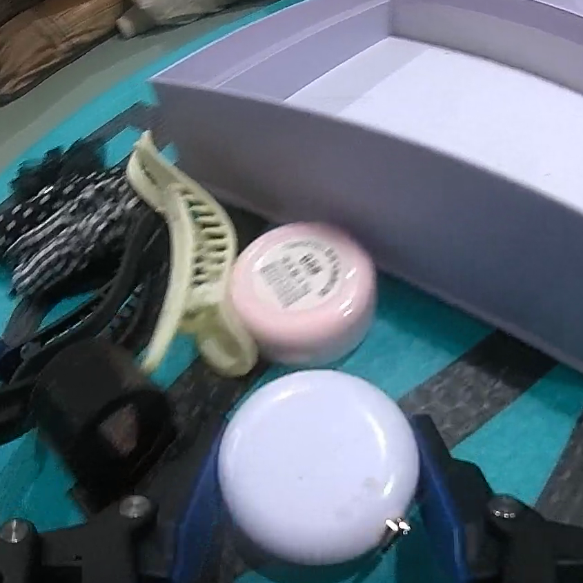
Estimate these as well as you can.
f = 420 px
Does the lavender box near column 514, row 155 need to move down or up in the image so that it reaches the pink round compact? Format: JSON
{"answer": "down"}
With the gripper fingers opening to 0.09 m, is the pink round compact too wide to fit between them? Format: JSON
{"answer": false}
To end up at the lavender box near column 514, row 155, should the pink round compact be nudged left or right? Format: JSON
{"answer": "right"}
